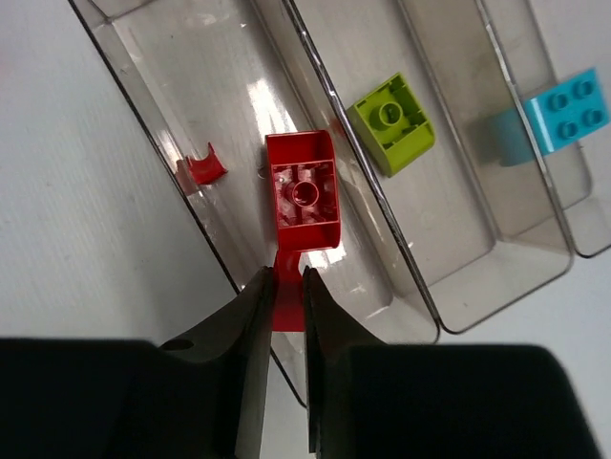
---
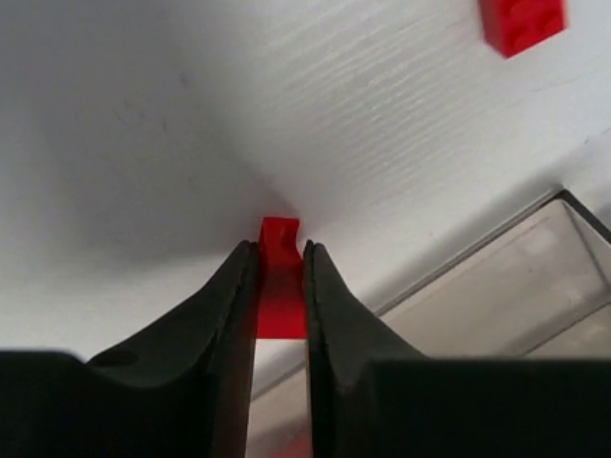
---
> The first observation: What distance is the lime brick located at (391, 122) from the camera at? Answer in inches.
8.1
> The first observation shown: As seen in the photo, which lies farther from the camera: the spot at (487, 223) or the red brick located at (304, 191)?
spot at (487, 223)
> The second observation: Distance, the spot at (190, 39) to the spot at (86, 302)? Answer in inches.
3.1
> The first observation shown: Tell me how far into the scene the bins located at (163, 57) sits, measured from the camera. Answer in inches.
8.1
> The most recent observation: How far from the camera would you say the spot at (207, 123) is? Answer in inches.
5.0
